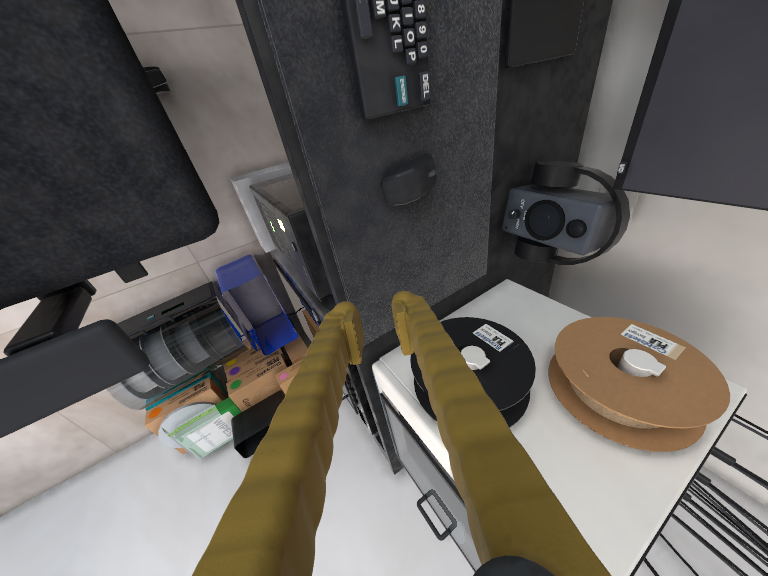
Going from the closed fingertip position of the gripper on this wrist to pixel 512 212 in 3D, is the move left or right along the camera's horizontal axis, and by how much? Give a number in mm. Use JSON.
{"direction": "right", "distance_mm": 276}

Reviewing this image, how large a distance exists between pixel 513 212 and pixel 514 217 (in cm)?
1.1

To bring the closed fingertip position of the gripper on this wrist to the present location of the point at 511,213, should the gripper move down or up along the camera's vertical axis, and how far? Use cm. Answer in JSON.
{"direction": "up", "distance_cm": 18.6}

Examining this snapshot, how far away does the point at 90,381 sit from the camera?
1.196ft

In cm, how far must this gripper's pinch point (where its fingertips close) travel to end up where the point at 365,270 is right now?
26.7

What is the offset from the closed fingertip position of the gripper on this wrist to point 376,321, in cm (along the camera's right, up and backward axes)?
(-1.0, -3.8, -32.7)

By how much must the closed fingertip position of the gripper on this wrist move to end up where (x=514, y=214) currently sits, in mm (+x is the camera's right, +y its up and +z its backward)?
(279, 182, -365)

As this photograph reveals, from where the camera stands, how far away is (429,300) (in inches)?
24.47

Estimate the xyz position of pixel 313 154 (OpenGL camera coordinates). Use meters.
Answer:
(-0.091, 0.172, -0.367)

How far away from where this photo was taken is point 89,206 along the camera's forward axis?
410 millimetres

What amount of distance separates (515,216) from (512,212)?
0.035 ft

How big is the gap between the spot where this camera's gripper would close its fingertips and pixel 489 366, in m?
0.303

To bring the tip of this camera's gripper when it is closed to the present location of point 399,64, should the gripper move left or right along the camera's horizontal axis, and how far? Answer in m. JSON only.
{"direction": "right", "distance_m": 0.025}

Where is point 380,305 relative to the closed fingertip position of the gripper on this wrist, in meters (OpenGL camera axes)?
(-0.002, -0.006, -0.315)

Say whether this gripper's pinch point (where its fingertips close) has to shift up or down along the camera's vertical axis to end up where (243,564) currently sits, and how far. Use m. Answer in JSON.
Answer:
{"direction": "down", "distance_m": 0.030}

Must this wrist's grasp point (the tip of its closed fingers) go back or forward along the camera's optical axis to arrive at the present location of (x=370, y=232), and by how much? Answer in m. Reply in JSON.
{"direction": "forward", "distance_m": 0.233}

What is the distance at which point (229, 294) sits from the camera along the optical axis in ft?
3.450

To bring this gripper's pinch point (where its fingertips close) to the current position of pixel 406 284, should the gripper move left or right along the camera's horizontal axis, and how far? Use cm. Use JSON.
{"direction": "right", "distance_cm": 5.0}

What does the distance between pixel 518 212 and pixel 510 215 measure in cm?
1.6

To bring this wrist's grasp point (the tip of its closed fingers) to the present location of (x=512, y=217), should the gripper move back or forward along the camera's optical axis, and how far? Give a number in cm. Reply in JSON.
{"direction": "forward", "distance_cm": 37.0}
